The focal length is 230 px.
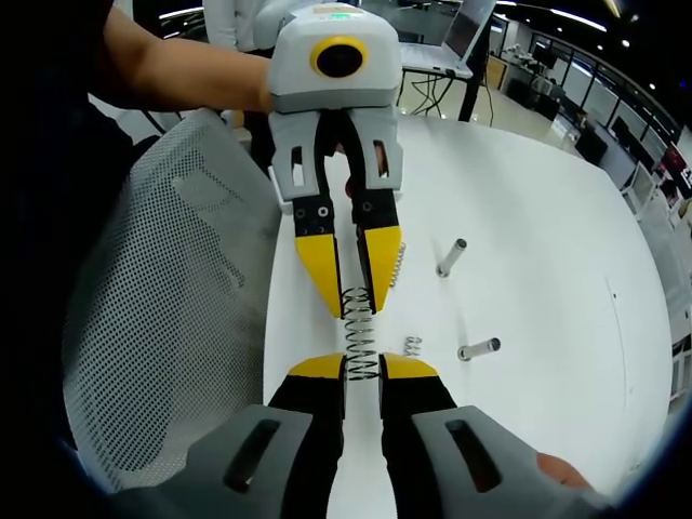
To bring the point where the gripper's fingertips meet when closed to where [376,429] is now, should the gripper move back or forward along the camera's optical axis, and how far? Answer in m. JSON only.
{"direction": "forward", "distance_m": 0.036}

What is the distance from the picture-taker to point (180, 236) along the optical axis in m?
0.172

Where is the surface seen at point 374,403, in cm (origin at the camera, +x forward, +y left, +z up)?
(17.6, -1.9, -13.5)

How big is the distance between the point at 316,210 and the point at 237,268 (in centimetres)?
17.9

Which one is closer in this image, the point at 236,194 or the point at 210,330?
the point at 210,330

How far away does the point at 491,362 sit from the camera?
0.619ft

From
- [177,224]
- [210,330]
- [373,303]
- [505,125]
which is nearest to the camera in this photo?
[373,303]

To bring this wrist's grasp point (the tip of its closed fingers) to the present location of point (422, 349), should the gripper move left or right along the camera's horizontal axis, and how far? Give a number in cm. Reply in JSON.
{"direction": "right", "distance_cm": 6.2}

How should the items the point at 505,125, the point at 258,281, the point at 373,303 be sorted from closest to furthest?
the point at 373,303, the point at 258,281, the point at 505,125

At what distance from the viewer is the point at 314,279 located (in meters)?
0.122

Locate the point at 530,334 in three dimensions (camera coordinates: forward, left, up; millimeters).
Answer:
(200, -209, -94)

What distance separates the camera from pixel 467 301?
0.746ft

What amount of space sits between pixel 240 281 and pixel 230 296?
0.024 meters

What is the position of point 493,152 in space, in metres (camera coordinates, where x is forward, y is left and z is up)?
(0.392, -0.301, 0.222)

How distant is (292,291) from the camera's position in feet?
0.778

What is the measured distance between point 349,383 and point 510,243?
10.78 inches

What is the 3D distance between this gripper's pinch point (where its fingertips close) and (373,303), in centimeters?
3.6

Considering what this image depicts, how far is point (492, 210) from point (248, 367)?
40.1 centimetres

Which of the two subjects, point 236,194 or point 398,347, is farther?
point 236,194

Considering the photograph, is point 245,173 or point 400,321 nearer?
point 400,321

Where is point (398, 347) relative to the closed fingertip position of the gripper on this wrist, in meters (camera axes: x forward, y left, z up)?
(0.079, -0.038, -0.026)

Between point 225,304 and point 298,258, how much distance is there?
0.331ft

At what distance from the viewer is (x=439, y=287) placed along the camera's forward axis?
23.7cm

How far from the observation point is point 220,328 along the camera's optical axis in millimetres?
206

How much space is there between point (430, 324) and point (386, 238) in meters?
0.136

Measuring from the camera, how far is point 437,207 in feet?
0.984

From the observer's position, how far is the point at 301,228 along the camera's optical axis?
120mm
